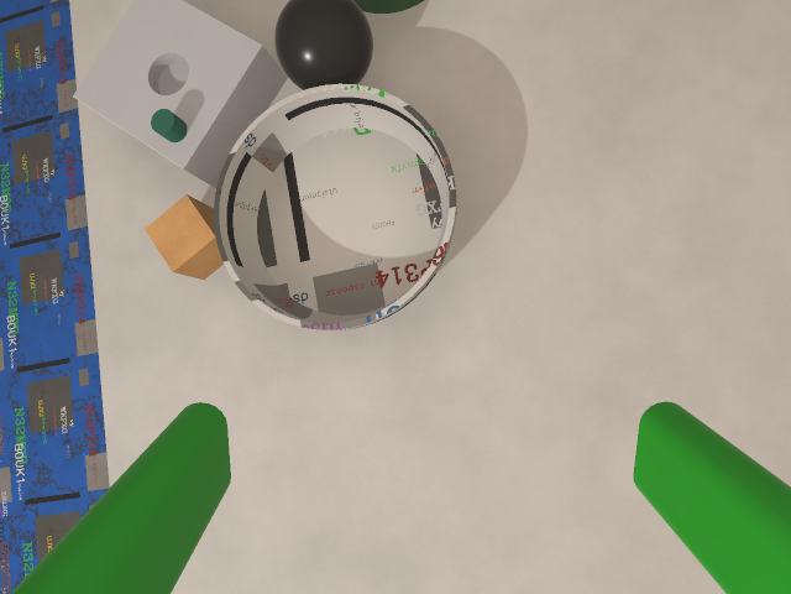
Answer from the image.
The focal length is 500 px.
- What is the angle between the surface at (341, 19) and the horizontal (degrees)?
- 38°
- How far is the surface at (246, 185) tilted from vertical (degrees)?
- 13°
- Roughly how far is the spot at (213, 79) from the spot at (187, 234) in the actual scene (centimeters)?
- 9.2 cm
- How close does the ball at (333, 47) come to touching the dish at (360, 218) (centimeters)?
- 0.4 cm
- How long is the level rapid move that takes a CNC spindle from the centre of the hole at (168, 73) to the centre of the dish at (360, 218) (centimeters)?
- 13.4 cm
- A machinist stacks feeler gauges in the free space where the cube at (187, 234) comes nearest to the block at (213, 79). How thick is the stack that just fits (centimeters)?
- 1.4 cm
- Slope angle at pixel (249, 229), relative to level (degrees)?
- 68°
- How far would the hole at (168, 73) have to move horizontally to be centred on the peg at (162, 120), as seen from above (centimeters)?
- 3.7 cm
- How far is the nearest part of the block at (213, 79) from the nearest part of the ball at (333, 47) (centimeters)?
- 0.6 cm
